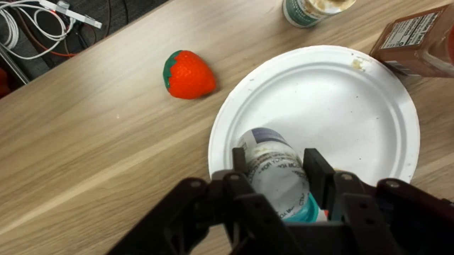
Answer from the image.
Question: What's the grasp width for the red strawberry at (192, 76)?
Answer: about 44 millimetres

Question: Which one is more in the foreground, the red strawberry at (192, 76) or the white plate at (337, 113)?
Answer: the red strawberry

